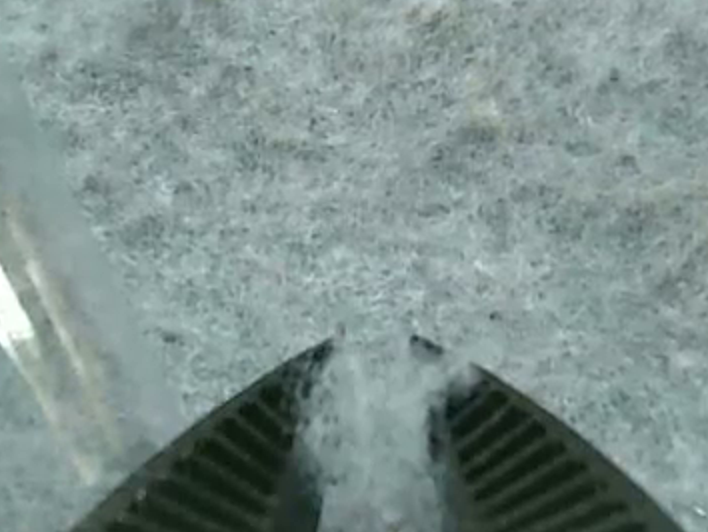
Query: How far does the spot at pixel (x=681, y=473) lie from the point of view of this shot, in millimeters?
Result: 131
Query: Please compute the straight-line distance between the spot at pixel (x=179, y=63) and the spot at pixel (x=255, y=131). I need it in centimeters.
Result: 1.6
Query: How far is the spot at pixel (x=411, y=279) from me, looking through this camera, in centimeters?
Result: 13.6
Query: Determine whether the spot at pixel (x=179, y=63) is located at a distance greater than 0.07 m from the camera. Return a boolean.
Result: true
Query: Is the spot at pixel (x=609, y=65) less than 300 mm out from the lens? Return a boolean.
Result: true
